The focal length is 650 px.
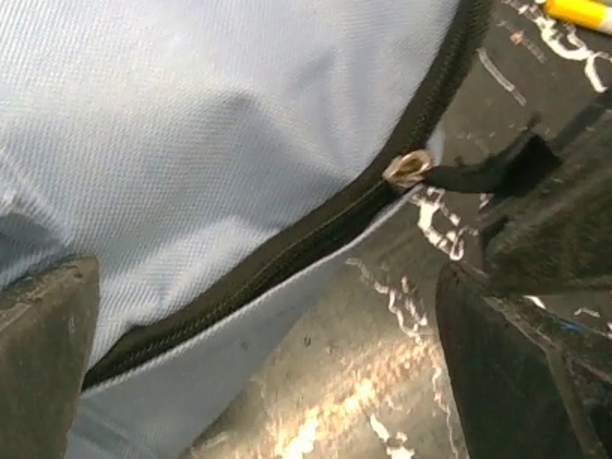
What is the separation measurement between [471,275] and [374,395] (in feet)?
0.569

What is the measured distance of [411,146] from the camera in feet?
0.536

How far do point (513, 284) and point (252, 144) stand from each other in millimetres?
70

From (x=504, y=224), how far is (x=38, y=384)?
0.085 meters

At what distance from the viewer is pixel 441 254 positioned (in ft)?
1.033

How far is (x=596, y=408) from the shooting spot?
79mm

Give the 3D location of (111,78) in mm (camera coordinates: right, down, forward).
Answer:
(-44, -34, 144)

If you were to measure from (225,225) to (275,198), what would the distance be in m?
0.014

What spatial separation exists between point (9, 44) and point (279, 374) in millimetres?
186

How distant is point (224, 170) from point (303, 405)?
159 millimetres

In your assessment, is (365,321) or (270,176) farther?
(365,321)

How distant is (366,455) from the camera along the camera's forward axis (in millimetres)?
287

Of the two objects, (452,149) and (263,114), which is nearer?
(263,114)

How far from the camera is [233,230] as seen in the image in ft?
0.525

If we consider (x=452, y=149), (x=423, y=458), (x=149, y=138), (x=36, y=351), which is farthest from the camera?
(x=452, y=149)

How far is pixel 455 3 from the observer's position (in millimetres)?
171

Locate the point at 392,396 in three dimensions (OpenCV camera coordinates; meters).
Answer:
(0.038, 0.074, 0.295)

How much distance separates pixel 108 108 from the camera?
142mm

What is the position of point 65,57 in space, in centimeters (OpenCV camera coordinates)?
(-5.5, -3.9, 14.2)

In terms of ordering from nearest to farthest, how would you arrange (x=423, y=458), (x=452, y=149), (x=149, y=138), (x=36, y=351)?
(x=36, y=351) < (x=149, y=138) < (x=423, y=458) < (x=452, y=149)

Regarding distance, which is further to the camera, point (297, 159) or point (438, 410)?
point (438, 410)

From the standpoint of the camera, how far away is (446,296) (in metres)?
0.145

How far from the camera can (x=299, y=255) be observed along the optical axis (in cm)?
16.5
